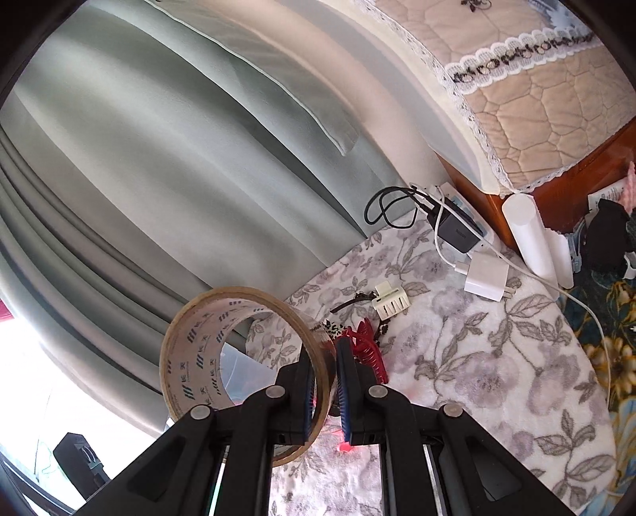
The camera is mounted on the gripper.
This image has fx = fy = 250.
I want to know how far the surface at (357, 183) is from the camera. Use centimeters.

around 41.8 cm

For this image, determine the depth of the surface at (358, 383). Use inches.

around 3.2 in

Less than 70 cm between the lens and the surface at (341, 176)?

yes

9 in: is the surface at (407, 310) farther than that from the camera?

yes

